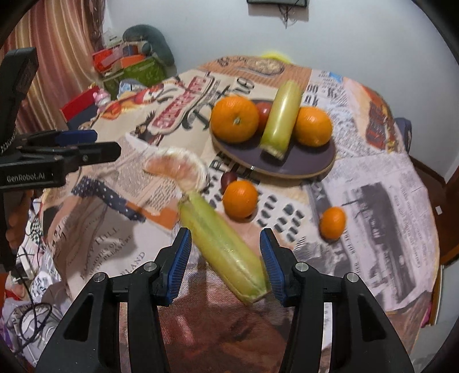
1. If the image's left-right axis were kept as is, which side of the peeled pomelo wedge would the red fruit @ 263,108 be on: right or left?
right
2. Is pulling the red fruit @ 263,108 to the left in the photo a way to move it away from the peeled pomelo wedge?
no
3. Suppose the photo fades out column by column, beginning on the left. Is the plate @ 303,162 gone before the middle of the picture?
no
